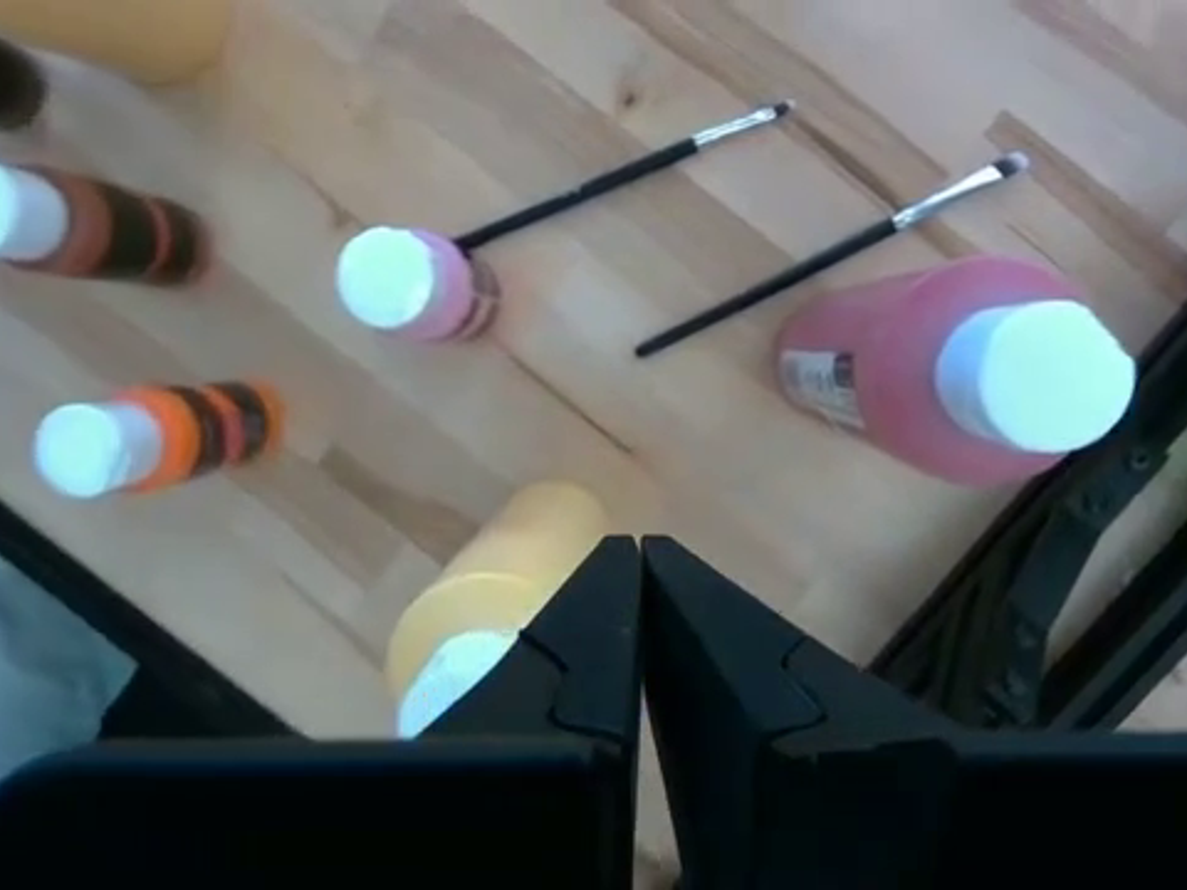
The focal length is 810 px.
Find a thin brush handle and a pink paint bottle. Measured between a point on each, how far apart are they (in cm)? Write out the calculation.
Thin brush handle: pixel (874, 233), depth: about 29.3 cm
Pink paint bottle: pixel (419, 292), depth: about 21.3 cm
Difference in the image plane: about 15.5 cm
Depth difference = 29.3 - 21.3 = 8.0 cm
Straight-line distance = sqrt(difference in the image plane^2 + depth difference^2) = sqrt(15.5^2 + 8.0^2) = 17.4 cm
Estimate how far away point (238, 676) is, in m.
0.337
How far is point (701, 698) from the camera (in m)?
0.077
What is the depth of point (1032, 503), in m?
0.289
